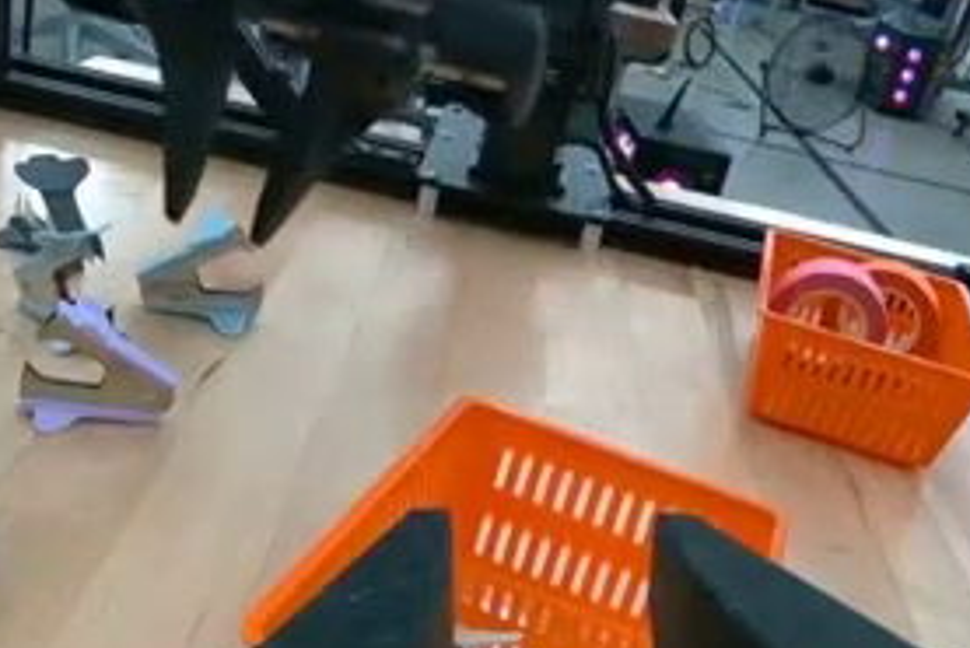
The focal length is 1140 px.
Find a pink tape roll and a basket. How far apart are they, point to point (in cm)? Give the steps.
Pink tape roll: at (824, 292), depth ≈ 58.5 cm
Basket: at (849, 390), depth ≈ 52.6 cm
Difference in the image plane ≈ 5.0 cm
Depth difference = 58.5 − 52.6 = 5.9 cm
Straight-line distance = √(difference in the image plane² + depth difference²) = √(5.0² + 5.9²) = 7.7 cm
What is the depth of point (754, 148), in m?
3.413
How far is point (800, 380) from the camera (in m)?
0.532
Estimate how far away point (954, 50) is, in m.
3.937
